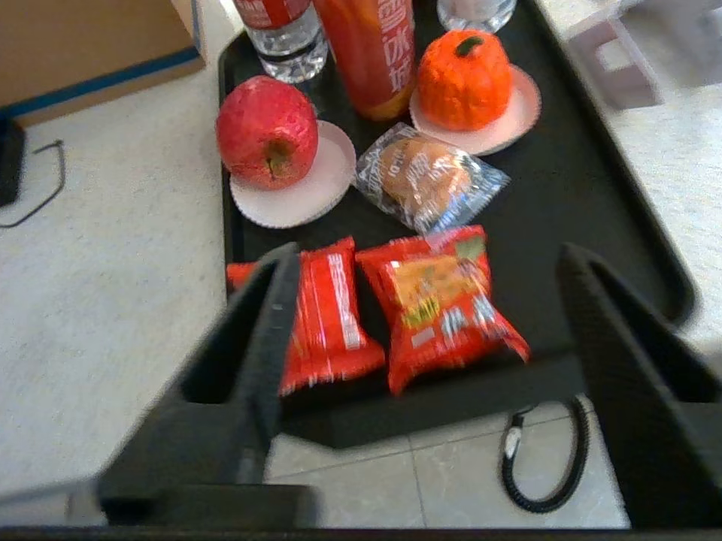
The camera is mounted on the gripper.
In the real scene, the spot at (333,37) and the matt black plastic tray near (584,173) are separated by 218 millimetres, point to point.
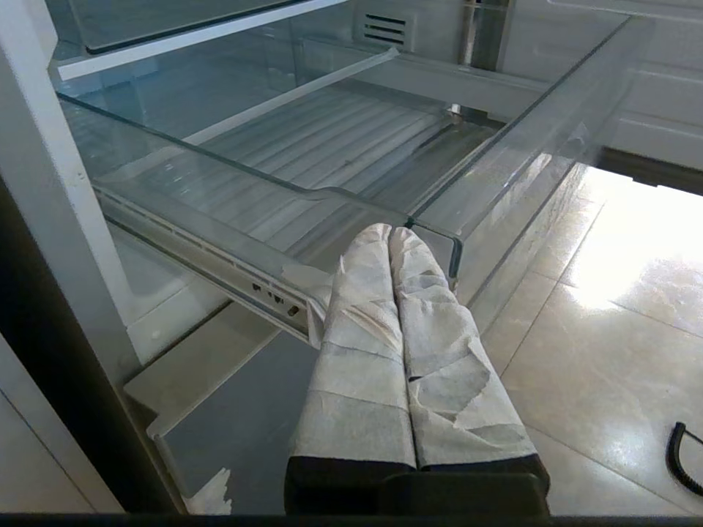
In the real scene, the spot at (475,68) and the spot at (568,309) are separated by 1050 millimetres, point to point.
